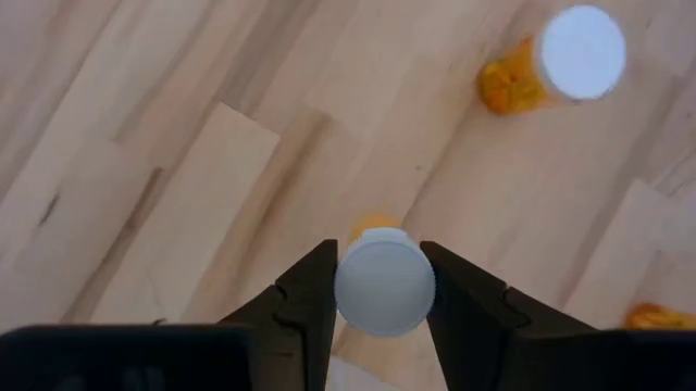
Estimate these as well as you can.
Query: If the small pale bottle at (563, 66) were pushed straight away from the white cap at (385, 276), which way would it move from the camera's view, right or left?
Result: right
Query: If the small pale bottle at (563, 66) were nudged slightly to the left in the image, would the gap between it and the white cap at (385, 276) in the photo shrink?
Result: yes
Query: If the camera moved only as far as the white cap at (385, 276) is away, would it still fall short of the small pale bottle at (563, 66)?
Result: yes
